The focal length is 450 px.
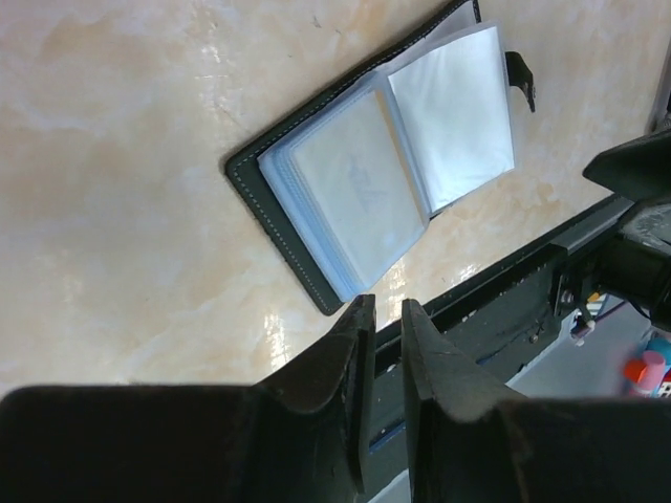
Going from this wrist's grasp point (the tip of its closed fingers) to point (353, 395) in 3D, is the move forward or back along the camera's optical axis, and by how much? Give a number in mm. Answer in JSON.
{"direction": "back", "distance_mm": 67}

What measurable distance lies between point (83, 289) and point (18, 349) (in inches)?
1.11

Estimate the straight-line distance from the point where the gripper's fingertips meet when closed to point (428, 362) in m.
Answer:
0.059

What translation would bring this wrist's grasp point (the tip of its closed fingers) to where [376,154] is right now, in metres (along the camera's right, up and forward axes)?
(0.004, 0.066, 0.067)

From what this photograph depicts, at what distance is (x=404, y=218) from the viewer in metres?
0.243

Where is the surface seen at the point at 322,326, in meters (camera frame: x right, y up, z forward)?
(-0.007, -0.042, 0.254)

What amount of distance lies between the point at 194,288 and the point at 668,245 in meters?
0.194

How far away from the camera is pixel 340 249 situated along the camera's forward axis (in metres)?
0.225

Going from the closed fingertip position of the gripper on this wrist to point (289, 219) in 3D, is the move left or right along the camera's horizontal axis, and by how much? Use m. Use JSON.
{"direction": "left", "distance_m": 0.036}

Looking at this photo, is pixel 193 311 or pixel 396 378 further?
pixel 396 378

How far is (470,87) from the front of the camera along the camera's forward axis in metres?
0.224

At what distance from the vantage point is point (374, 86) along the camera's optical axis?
0.663 feet

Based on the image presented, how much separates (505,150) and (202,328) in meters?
0.188

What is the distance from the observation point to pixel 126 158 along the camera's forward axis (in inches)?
6.51

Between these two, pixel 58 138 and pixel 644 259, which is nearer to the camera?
pixel 58 138

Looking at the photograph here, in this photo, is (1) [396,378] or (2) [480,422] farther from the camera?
(1) [396,378]

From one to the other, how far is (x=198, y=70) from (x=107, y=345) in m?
0.111

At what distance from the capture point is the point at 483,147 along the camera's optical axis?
0.811ft

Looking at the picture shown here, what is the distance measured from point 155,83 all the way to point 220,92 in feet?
0.075

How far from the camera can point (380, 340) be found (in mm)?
294

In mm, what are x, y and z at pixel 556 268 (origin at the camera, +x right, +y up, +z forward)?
(208, -16, 405)

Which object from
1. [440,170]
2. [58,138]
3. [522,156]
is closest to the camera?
[58,138]

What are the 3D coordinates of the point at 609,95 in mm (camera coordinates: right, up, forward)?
(229, 130, 353)

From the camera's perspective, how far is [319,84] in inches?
7.76

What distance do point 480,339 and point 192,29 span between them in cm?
30.7

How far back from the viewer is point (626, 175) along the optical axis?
183 millimetres

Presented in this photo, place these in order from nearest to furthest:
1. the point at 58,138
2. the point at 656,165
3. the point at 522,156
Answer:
the point at 58,138 < the point at 656,165 < the point at 522,156
